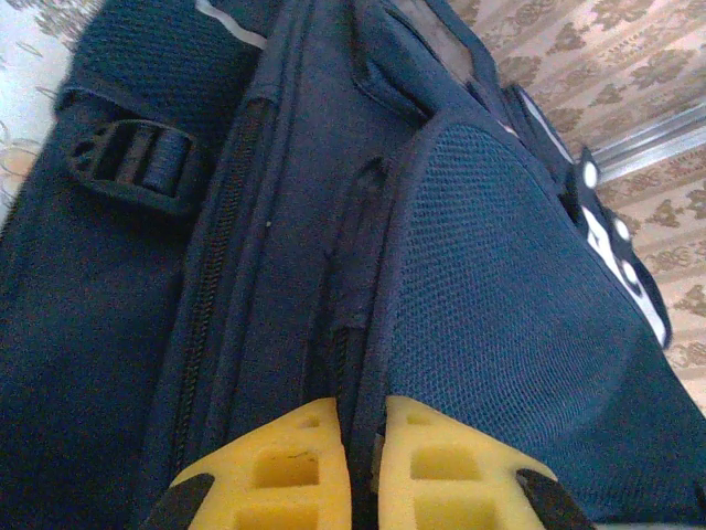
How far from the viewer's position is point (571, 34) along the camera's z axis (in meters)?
0.505

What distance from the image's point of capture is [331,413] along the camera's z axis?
0.083 metres

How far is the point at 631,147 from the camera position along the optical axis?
27.22 inches

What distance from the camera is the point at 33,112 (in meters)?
0.163

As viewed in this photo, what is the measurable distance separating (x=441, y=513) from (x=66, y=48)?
220 mm

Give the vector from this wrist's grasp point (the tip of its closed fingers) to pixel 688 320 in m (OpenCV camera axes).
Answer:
(0.475, 0.045, 0.517)

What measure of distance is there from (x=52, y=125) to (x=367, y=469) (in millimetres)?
177

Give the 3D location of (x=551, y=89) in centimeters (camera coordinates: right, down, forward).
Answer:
(26.7, -24.2, 58.6)

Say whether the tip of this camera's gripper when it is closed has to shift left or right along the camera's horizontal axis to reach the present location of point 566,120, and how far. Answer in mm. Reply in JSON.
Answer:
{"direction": "right", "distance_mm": 316}

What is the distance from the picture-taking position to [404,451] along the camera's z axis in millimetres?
69

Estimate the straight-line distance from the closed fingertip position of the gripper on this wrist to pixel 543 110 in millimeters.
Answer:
649

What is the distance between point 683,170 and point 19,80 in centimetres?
80.9

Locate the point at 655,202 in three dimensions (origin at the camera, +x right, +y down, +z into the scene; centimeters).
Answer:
(47.6, -10.0, 67.7)

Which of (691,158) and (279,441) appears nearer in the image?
(279,441)

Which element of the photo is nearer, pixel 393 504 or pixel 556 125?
pixel 393 504

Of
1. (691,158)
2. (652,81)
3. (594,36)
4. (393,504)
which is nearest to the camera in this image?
(393,504)

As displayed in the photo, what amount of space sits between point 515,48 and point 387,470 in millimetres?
574

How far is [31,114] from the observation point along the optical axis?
0.163 metres

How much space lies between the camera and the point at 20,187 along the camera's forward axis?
0.463ft

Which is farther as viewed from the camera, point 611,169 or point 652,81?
point 611,169

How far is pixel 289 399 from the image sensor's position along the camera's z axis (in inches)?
4.77

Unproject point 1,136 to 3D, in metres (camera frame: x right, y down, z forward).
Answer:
(-0.128, -0.047, 0.154)

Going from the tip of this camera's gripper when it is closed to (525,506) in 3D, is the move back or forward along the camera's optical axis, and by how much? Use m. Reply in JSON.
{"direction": "back", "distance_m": 0.039}

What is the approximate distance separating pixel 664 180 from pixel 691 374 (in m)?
0.299

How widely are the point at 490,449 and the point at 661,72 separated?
69.4 cm

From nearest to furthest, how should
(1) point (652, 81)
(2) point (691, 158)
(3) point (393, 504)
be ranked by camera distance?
1. (3) point (393, 504)
2. (1) point (652, 81)
3. (2) point (691, 158)

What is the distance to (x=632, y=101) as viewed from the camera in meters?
0.614
